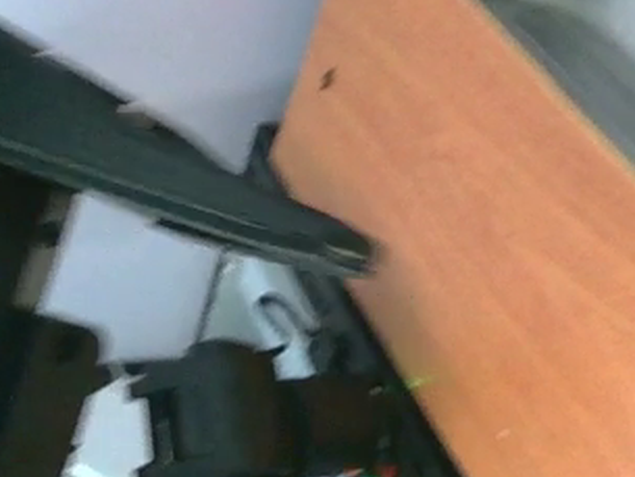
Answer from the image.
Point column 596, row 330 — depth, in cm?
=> Roughly 35.6 centimetres.
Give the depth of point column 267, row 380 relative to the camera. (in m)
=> Roughly 0.456 metres.
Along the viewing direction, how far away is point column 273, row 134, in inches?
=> Roughly 28.3 inches.
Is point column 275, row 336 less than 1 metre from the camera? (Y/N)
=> Y.
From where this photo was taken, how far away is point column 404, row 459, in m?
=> Roughly 0.478 metres.
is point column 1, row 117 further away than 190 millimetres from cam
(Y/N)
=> N.
